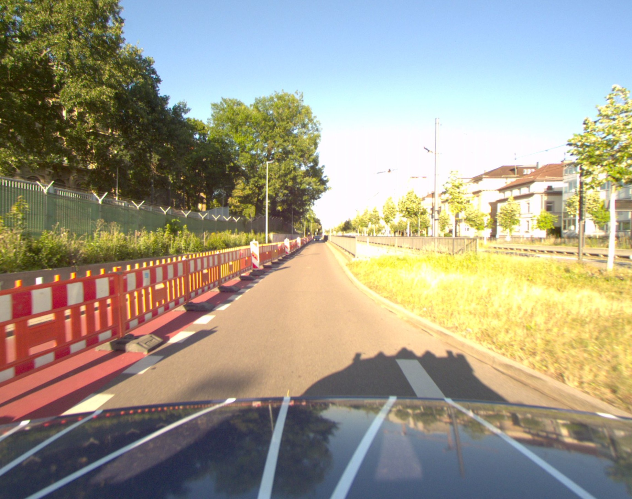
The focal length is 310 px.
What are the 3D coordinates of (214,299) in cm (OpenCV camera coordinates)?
(-273, 131, 808)

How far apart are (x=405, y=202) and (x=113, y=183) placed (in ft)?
78.8

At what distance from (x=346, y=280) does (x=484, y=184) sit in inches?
3347

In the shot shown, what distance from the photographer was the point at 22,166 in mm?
14110

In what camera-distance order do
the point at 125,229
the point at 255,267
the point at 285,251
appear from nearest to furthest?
1. the point at 255,267
2. the point at 125,229
3. the point at 285,251

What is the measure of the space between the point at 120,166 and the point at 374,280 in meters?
20.3

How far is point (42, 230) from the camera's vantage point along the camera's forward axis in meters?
9.75

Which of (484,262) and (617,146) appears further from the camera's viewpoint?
(484,262)

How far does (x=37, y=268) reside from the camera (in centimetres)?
676

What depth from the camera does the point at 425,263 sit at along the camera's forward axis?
13.4m

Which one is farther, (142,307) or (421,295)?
(421,295)

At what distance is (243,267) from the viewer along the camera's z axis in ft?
37.1

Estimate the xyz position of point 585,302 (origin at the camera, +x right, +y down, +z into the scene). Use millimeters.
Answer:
(5717, 1130, 7348)

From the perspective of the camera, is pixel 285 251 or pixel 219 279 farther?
pixel 285 251

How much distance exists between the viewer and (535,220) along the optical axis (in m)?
64.5

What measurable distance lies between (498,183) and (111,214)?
297ft

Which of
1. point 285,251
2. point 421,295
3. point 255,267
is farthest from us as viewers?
point 285,251

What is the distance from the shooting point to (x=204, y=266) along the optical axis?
738 centimetres

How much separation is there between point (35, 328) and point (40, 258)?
5.34 m

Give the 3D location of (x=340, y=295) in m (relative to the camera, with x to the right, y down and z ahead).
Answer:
(0.62, 1.25, 8.78)

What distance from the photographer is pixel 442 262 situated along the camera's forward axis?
13.1m

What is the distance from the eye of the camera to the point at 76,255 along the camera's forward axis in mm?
7753

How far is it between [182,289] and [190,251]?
8498 millimetres
